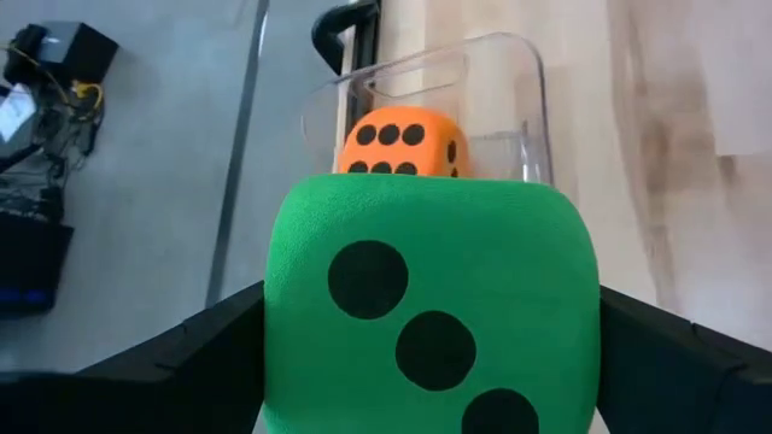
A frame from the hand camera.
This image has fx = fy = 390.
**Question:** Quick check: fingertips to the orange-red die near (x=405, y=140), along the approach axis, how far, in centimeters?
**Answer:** Roughly 18 cm.

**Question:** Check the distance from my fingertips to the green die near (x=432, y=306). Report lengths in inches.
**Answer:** About 1 in straight-line.

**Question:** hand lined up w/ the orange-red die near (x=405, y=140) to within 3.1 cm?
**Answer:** Yes.

